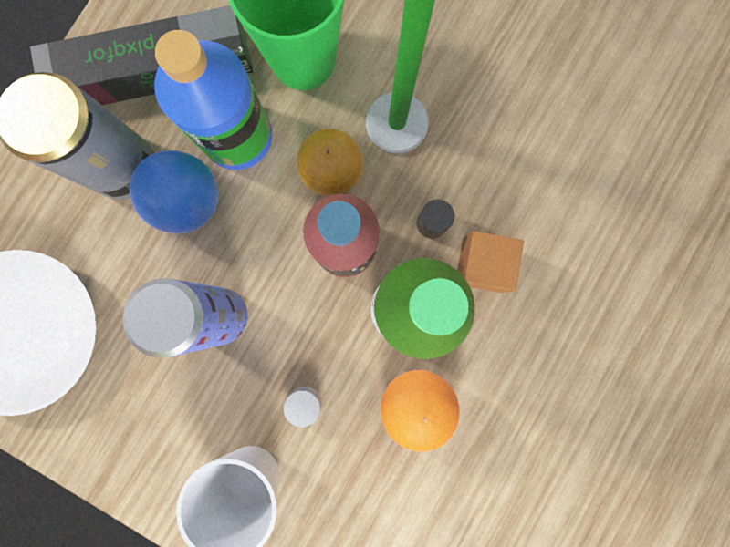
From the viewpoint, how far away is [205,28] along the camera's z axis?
428mm

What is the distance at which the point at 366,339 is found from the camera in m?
0.45

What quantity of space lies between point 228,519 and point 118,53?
41.9 centimetres

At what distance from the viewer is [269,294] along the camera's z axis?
0.45 m

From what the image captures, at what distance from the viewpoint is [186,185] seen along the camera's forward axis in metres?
0.39

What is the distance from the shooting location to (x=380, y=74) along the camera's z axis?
466mm

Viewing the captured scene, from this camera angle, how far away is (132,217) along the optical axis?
1.487ft

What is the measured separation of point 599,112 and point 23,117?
490mm

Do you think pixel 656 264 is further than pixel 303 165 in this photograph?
Yes

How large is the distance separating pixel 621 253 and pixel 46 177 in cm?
55.5

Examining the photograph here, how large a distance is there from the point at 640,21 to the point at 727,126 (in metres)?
0.13

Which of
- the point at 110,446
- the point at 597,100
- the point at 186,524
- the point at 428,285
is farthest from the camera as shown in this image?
the point at 597,100

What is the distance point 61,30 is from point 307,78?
1287 millimetres

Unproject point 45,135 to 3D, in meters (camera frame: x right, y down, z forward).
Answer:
(-0.225, -0.097, 0.334)

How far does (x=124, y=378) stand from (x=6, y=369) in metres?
0.11

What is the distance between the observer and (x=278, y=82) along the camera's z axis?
46.5 centimetres

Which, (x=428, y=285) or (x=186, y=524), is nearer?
(x=428, y=285)

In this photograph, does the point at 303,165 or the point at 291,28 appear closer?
the point at 303,165

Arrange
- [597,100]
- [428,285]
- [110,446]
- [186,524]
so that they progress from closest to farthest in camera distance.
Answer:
[428,285]
[186,524]
[110,446]
[597,100]

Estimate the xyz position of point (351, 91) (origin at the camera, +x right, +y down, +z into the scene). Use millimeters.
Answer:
(-13, -178, 465)

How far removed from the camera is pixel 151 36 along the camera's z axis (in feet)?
1.40

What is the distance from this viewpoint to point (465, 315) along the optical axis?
0.820 feet

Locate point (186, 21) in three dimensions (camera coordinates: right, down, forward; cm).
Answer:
(-16.1, -22.7, 42.8)
